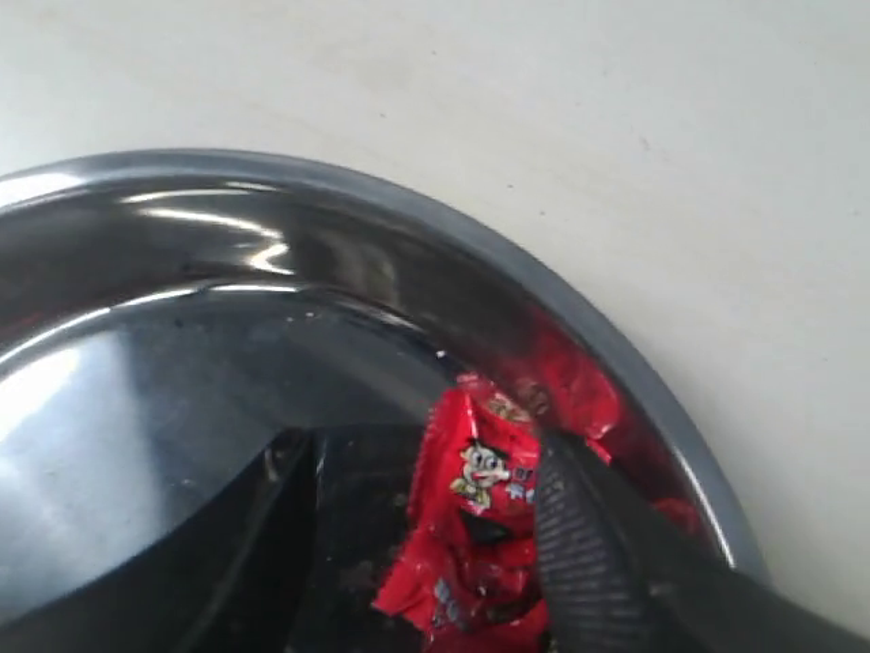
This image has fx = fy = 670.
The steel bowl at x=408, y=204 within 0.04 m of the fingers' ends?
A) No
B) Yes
A
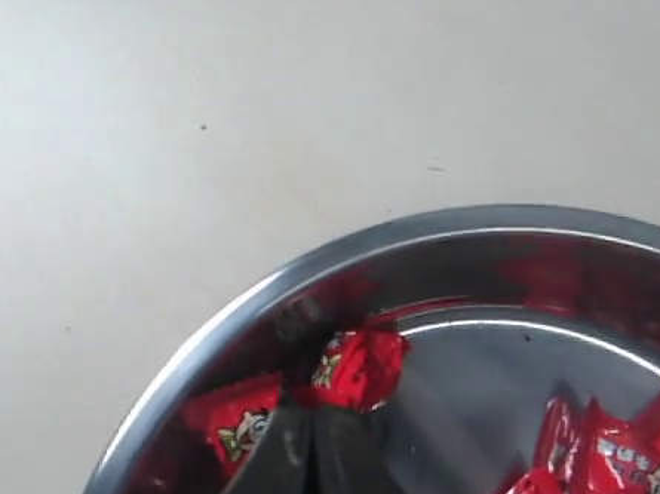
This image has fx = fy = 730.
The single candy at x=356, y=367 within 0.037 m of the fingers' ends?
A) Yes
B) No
B
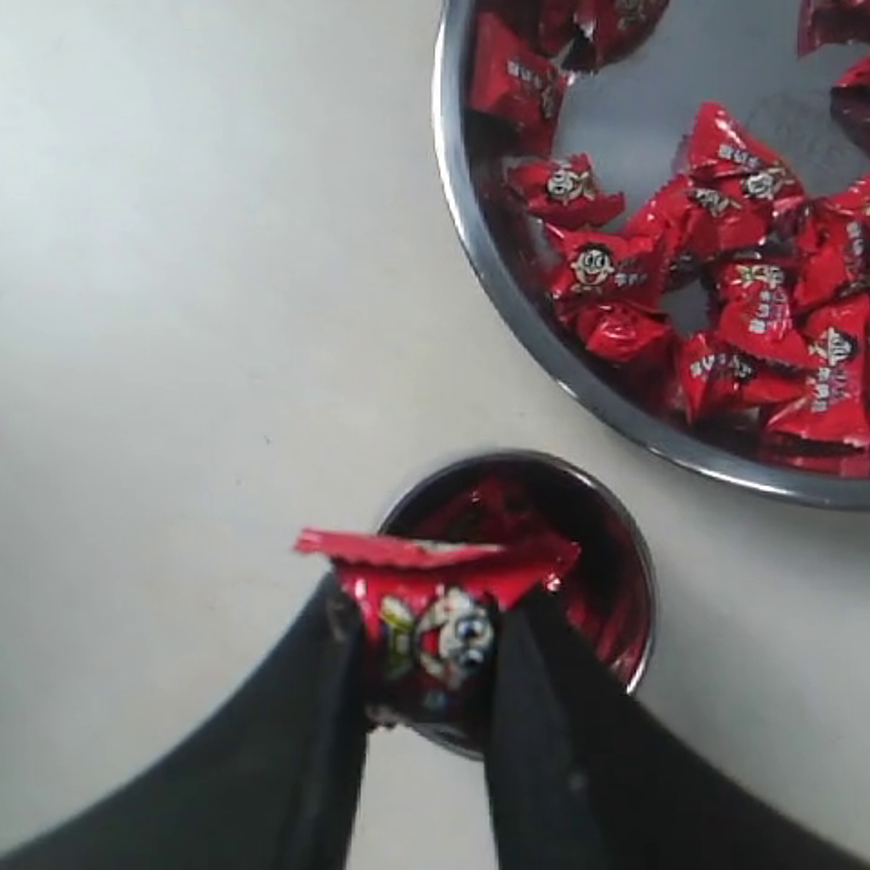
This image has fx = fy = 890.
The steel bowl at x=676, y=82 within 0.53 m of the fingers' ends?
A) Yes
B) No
A
